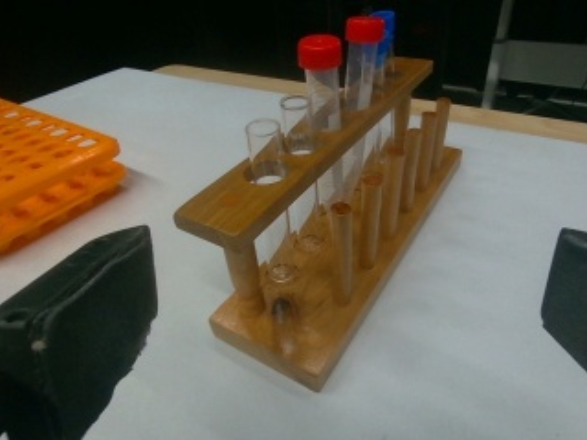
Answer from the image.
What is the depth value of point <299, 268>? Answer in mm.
234 mm

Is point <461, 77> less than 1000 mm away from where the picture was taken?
no

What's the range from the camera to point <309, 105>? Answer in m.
0.19 m

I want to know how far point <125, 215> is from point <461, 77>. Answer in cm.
213 cm

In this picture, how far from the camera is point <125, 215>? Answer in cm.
32 cm

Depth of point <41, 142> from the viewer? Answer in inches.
13 in

